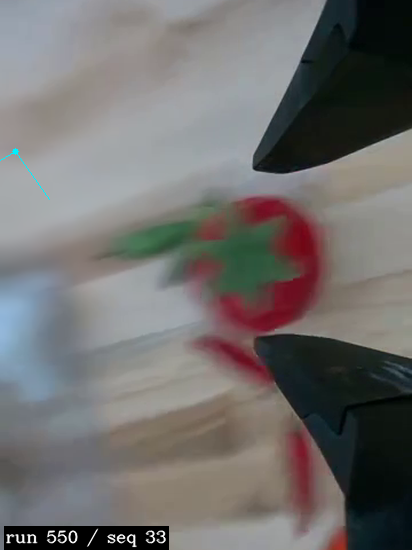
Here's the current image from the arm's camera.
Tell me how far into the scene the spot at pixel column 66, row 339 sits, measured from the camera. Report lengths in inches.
10.3
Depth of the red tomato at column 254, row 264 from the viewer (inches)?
6.4
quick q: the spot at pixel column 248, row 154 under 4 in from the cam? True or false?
False
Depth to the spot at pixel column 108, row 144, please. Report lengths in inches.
9.7
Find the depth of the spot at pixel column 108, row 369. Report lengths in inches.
10.0
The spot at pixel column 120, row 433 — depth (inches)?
10.1
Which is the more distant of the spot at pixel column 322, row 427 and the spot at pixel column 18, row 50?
spot at pixel column 18, row 50
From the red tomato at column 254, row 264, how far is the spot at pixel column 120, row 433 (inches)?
6.6
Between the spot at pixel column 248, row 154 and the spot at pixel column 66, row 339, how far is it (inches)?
6.9
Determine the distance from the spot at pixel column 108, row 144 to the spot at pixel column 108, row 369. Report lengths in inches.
5.9
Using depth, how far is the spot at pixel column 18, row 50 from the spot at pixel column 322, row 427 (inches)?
12.0
